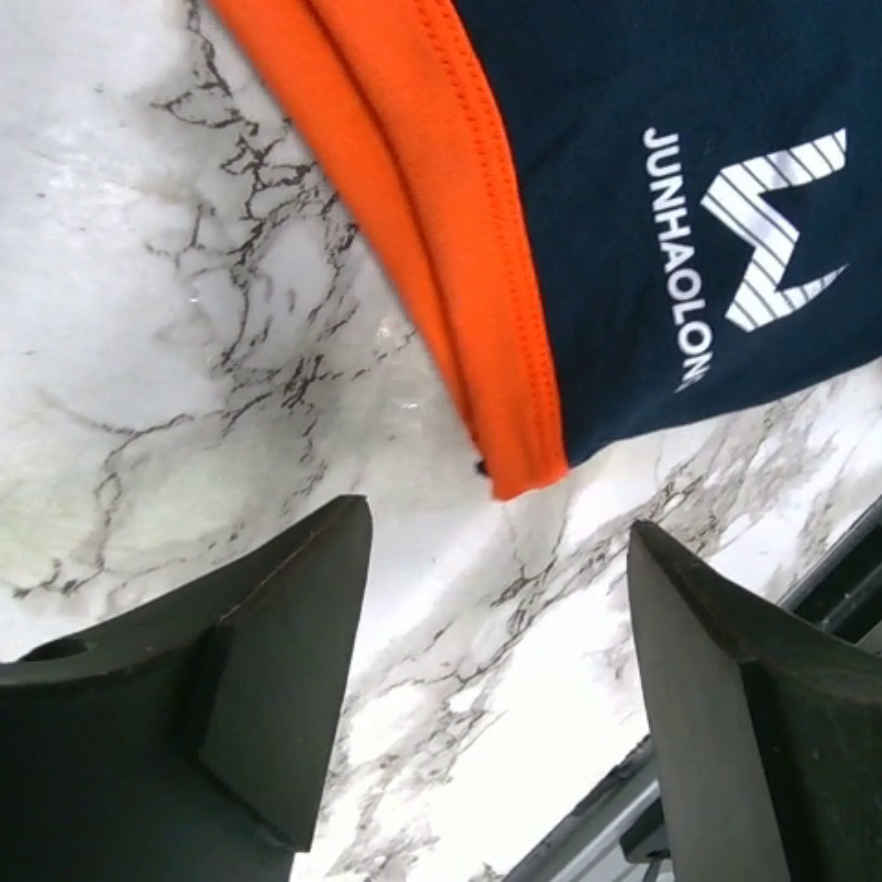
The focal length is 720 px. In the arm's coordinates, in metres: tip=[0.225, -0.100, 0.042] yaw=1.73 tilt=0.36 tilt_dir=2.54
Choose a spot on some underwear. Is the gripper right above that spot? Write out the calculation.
Underwear: pixel (645, 215)
Where the gripper would land: (460, 450)
Offset right in the picture ≈ 0.039 m
Offset up in the picture ≈ 0.055 m
Picture right, in the arm's axes = (cos(yaw), sin(yaw)) = (cos(1.73), sin(1.73)) = (-0.159, 0.987)
Picture up, in the arm's axes = (-sin(yaw), cos(yaw)) = (-0.987, -0.159)
Move = offset right * picture right + offset up * picture up = 0.039 * (-0.159, 0.987) + 0.055 * (-0.987, -0.159) = (-0.060, 0.030) m
New position = tip + move = (0.225, -0.100) + (-0.060, 0.030) = (0.165, -0.070) m
Distance to move = sqrt((-0.060)^2 + 0.030^2) = 0.067 m
Lined up (within 0.02 m)? 0.067 >= 0.02, so no
